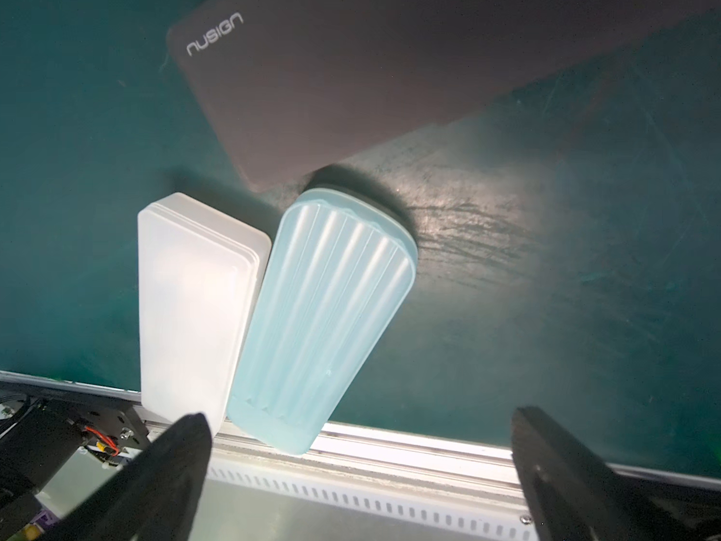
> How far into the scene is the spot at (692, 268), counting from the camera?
Approx. 6.1in
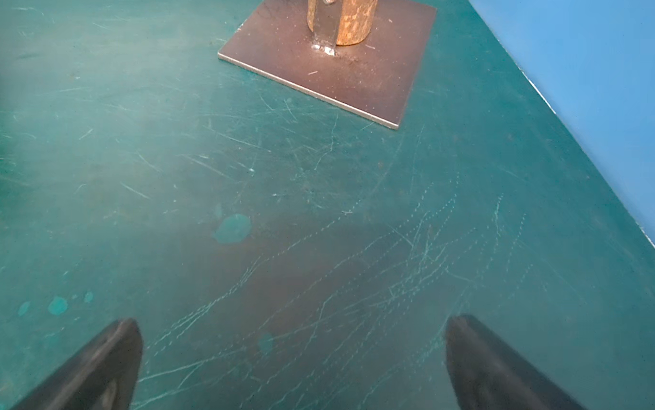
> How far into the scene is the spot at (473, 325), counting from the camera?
Approx. 3.8in
